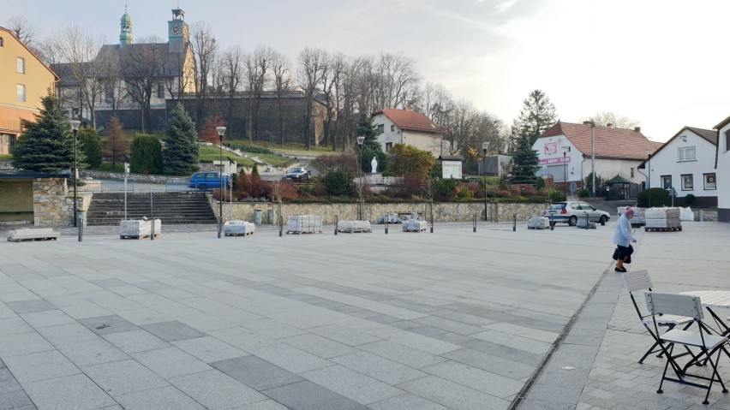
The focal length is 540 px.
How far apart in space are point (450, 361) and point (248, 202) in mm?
28958

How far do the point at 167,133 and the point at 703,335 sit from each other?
165 ft

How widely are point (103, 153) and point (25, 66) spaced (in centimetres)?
1374

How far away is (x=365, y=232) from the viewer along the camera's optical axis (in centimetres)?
2775

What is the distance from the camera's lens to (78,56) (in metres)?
69.8

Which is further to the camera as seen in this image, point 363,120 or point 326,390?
point 363,120

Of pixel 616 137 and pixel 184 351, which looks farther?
pixel 616 137

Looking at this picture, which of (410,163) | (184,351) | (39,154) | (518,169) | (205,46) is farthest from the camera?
(205,46)

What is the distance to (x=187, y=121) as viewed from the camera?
164 feet

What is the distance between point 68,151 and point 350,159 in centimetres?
2142

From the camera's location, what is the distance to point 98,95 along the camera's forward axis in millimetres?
75812

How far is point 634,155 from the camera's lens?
66.2 meters

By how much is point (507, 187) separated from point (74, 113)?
6151cm

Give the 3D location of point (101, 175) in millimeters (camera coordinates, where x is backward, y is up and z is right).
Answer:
(-46969, 2590, -22754)

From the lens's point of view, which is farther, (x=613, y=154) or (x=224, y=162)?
(x=613, y=154)

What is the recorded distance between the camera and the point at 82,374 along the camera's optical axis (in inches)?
216

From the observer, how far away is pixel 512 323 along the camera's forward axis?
7828 mm

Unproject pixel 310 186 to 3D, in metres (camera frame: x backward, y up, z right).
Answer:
(-39.22, 1.36, -3.92)

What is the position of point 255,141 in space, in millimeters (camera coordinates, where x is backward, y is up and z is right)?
(-79375, 9254, -15944)

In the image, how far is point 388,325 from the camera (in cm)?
764

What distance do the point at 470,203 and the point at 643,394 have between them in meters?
39.4

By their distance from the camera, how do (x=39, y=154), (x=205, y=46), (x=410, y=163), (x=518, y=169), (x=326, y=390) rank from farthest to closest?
(x=205, y=46) > (x=518, y=169) > (x=410, y=163) > (x=39, y=154) > (x=326, y=390)

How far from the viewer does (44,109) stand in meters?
35.1
